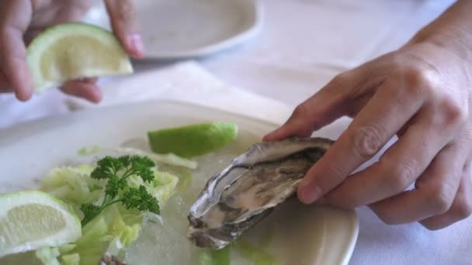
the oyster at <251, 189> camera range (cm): 37.3
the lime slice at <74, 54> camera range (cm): 43.2
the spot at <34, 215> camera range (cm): 34.2
